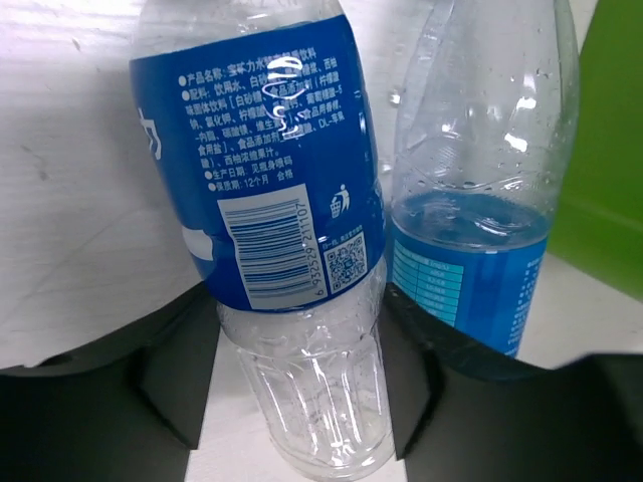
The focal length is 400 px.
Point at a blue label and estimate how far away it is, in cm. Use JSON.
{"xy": [255, 121], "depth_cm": 8.6}
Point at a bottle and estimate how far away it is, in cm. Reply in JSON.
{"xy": [251, 99], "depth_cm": 8.4}
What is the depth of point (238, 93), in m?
0.083
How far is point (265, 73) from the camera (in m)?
0.083
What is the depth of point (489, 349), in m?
0.082
